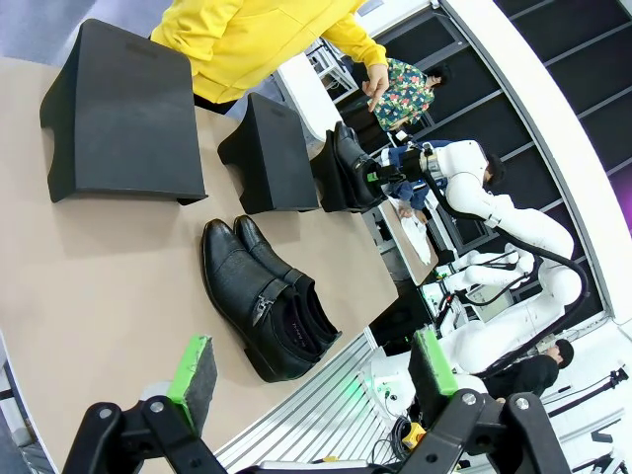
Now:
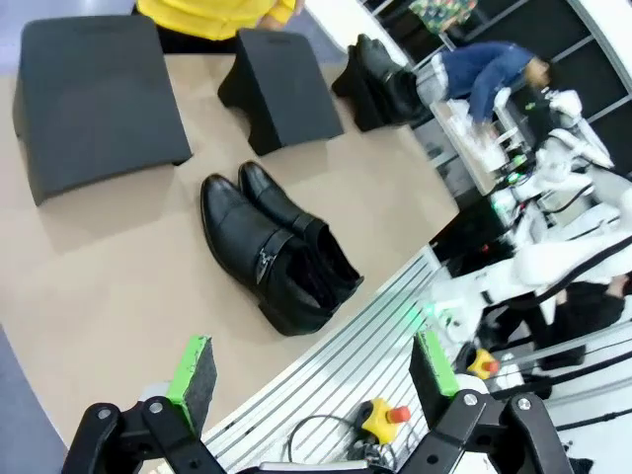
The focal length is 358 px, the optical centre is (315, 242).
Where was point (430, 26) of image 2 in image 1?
[383, 123]
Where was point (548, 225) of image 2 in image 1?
[470, 320]
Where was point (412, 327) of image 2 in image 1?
[353, 399]
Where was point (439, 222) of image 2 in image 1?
[384, 302]
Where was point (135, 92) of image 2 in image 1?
[168, 123]
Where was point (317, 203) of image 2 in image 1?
hidden
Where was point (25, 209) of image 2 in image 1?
[41, 203]
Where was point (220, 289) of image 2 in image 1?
[212, 328]
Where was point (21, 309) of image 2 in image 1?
[20, 303]
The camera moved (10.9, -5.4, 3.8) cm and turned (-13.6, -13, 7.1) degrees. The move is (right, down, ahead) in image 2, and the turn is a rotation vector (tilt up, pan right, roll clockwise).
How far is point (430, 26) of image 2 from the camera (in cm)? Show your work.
Match in image 1: (383, 123)
Lens distortion: too large to triangulate
Depth by eye: about 268.5 cm
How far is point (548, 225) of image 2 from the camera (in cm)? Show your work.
Match in image 1: (470, 320)
Lens distortion: too large to triangulate
Depth by eye: about 282.2 cm
